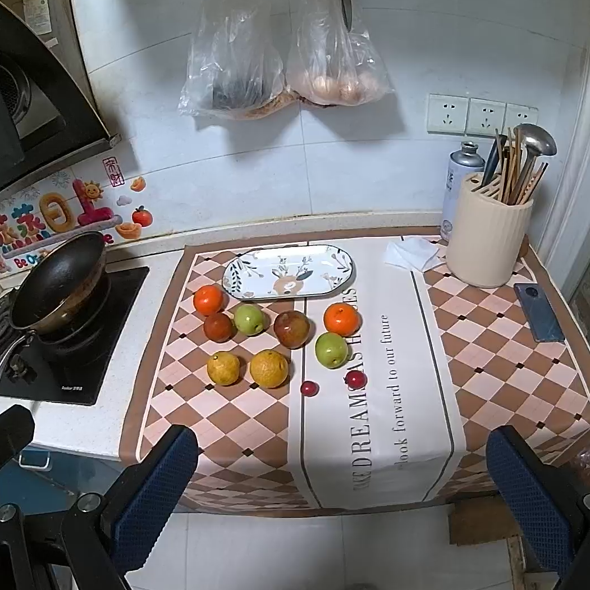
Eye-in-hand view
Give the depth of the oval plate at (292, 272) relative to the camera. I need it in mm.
Maybe 742 millimetres.

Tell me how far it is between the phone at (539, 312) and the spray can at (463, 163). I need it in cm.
Somewhere around 35.0 centimetres.

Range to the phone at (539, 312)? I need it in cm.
About 63.7 centimetres from the camera.

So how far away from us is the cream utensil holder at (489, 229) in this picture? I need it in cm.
Estimated at 59.0 centimetres.

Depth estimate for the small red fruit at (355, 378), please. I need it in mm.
It's 557 millimetres away.

